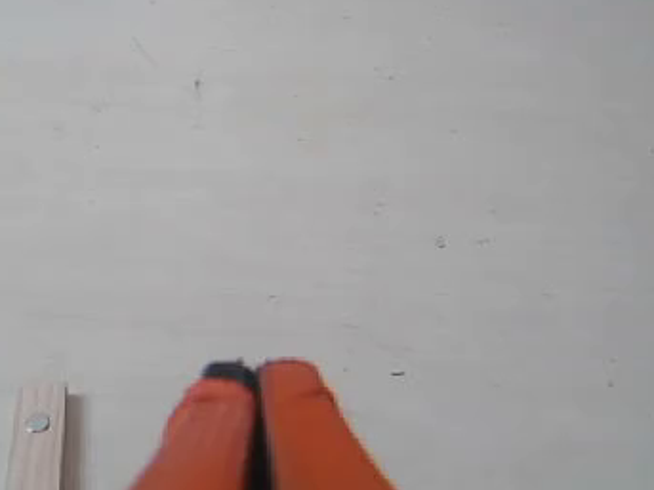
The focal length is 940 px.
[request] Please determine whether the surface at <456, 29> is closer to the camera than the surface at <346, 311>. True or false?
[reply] false
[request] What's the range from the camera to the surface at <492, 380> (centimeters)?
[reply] about 35.6 cm
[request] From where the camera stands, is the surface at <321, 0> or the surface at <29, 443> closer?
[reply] the surface at <29, 443>
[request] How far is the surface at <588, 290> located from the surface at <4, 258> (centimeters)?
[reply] about 24.7 cm
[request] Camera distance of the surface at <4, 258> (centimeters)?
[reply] about 40.3 cm
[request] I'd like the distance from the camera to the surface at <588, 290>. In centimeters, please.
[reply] about 39.6 cm
